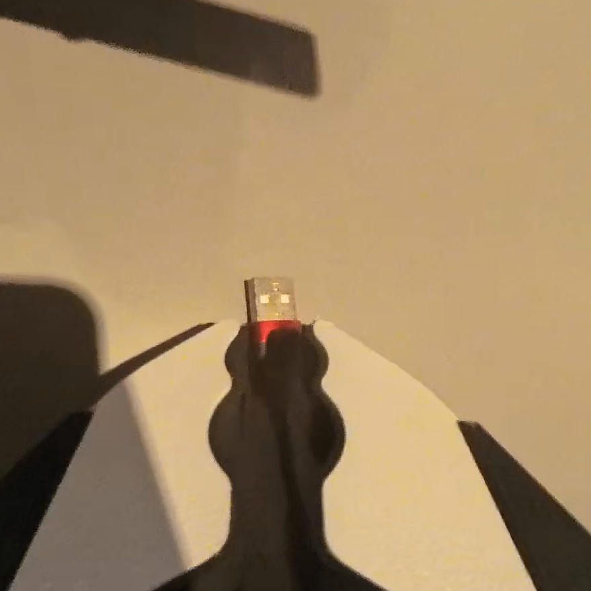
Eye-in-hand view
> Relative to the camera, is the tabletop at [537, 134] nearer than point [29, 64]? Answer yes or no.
no
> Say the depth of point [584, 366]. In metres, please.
Its depth is about 0.183 m.
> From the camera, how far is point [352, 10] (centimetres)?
Point [352, 10] sits about 18.7 cm away.
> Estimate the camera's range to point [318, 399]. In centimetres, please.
9.7 cm or so.
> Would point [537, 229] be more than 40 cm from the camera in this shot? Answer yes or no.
no
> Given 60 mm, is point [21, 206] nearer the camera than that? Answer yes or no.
no
